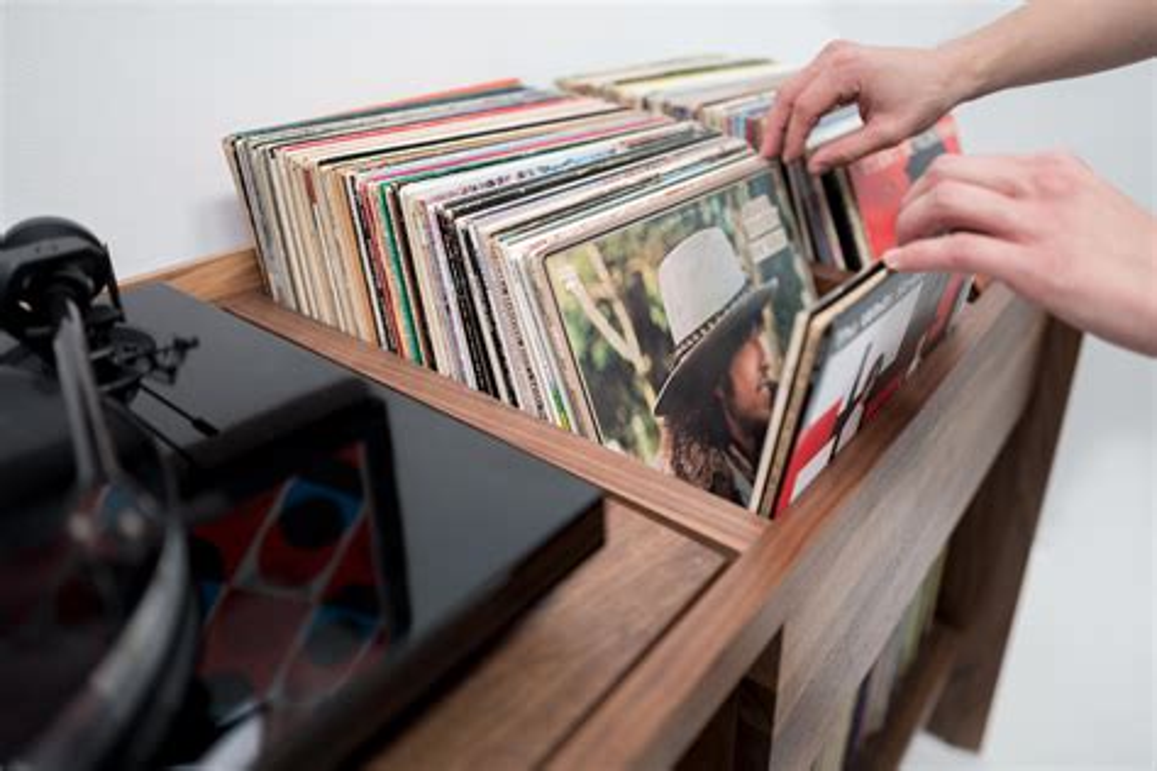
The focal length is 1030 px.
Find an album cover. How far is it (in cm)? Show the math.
Pixel: (684, 330)
Opposite edges: (674, 474), (699, 196)
Span in pixels = sqrt((699 - 674)^2 + (474 - 196)^2) = 279 px
Actual span ≈ 29.0 cm
Distance = focal length * actual span / span in pixels = 1030 * 29.0 / 279 = 107.1 cm
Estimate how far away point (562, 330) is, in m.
0.979
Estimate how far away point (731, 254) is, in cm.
115.6
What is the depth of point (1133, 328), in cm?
83.2
